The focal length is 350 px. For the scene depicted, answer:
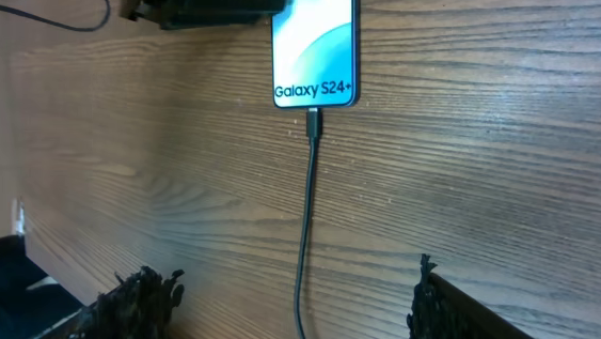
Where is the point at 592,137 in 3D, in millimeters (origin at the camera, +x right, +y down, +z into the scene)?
(150, -16, 178)

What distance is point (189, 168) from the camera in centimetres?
37.1

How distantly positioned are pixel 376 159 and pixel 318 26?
106mm

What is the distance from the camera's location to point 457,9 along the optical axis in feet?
0.677

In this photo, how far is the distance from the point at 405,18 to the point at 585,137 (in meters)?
0.122

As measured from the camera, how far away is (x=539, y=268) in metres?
0.199

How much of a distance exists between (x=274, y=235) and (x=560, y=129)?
0.724 ft

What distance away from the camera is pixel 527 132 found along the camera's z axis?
0.637ft

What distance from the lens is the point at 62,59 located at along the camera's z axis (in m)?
0.526

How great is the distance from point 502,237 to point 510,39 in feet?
0.377

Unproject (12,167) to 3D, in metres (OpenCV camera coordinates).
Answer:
(-0.587, -0.004, 0.688)

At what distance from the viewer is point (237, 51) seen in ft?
1.023

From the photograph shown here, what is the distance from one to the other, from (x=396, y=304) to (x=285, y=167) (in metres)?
0.136

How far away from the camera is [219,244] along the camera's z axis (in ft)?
1.172

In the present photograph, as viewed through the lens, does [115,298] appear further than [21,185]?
No

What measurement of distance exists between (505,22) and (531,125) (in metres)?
0.059

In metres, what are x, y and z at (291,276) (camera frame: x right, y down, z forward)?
(-0.008, 0.094, 0.306)

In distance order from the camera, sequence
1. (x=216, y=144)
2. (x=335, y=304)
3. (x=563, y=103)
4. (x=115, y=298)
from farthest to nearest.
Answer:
(x=216, y=144) → (x=335, y=304) → (x=563, y=103) → (x=115, y=298)

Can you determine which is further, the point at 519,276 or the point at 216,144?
the point at 216,144

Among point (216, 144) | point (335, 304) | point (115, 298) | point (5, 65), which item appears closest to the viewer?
point (115, 298)

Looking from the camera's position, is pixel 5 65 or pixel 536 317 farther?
pixel 5 65

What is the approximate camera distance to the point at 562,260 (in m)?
0.193

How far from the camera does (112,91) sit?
44.6cm
